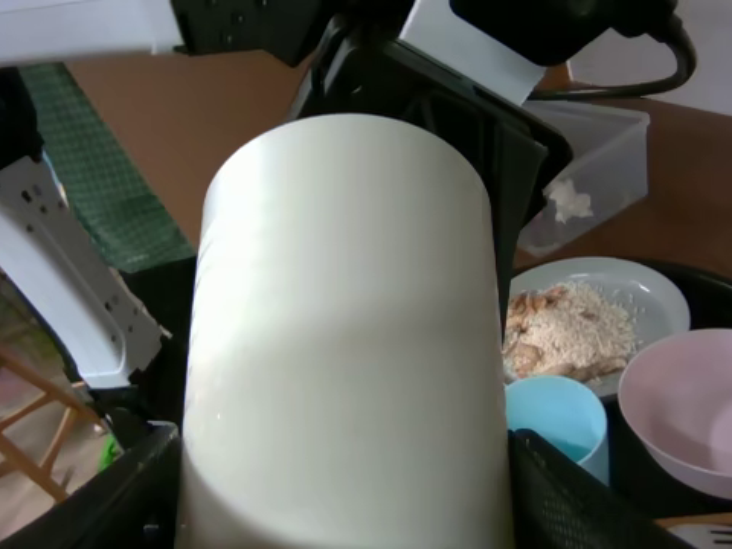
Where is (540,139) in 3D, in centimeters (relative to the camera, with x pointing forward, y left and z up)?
(18.7, -6.5, 5.0)

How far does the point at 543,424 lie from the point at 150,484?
0.334 meters

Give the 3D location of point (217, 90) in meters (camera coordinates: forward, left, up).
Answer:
(0.829, 0.254, 0.313)

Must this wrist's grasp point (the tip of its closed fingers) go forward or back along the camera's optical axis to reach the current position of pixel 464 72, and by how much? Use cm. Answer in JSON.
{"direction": "forward", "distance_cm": 7.8}

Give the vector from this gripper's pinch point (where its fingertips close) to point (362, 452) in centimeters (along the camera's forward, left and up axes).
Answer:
(-2.2, -0.4, 0.9)

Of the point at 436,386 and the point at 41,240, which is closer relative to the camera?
the point at 436,386

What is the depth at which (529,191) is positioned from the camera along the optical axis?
0.517 ft

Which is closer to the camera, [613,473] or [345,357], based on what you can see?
[345,357]

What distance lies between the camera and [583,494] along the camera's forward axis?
6.9cm

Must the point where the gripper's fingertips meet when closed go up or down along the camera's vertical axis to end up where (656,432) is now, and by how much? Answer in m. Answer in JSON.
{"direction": "down", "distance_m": 0.079}

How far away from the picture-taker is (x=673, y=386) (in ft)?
1.235

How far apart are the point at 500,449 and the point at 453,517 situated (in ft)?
0.059

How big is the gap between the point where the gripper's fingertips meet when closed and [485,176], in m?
0.097

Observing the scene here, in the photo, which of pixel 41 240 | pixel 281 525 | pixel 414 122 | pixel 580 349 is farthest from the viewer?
pixel 580 349

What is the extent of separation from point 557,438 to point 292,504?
0.329 meters

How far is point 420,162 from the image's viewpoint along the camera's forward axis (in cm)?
9.7

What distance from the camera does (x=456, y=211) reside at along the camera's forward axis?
98mm

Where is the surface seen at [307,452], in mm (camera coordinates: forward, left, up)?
(73, 9, -26)

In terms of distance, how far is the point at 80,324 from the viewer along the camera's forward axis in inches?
15.77

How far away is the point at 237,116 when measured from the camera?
0.851m

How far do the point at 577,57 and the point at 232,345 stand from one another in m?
1.008

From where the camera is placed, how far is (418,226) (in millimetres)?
91

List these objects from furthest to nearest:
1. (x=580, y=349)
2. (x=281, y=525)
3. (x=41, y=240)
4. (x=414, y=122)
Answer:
(x=580, y=349), (x=41, y=240), (x=414, y=122), (x=281, y=525)

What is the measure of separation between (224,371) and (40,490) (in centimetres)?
223.6

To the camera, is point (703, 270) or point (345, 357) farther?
point (703, 270)

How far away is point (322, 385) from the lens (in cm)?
7.6
